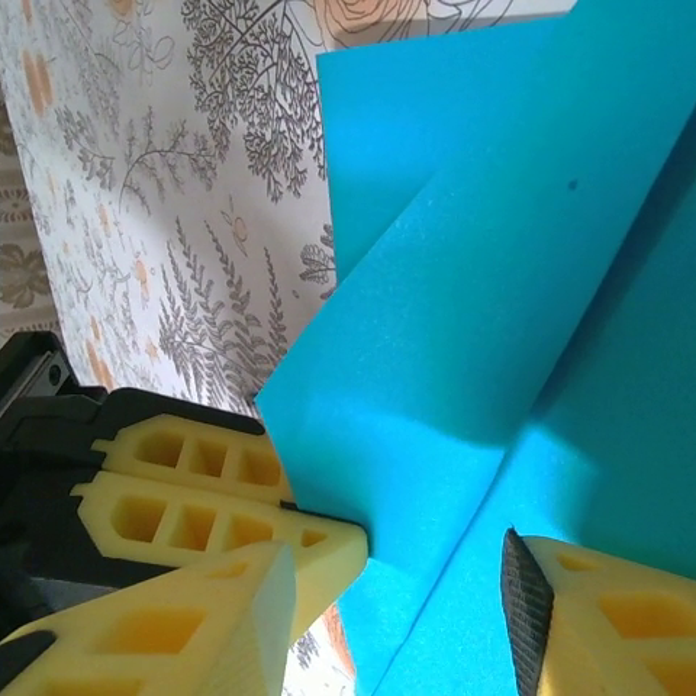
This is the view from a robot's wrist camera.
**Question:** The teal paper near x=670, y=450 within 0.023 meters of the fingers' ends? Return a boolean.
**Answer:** false

